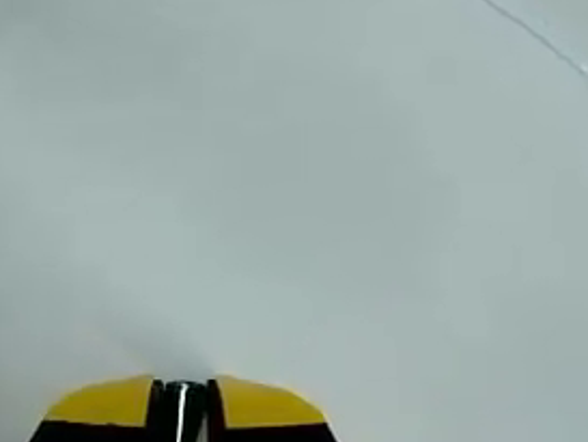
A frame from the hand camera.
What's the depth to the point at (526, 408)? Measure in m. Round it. 0.15 m
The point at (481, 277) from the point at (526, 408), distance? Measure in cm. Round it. 6 cm
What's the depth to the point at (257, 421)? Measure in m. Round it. 0.09 m
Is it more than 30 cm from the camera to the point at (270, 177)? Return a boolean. false
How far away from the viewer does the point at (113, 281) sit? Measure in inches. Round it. 5 in
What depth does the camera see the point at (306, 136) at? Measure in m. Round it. 0.18 m
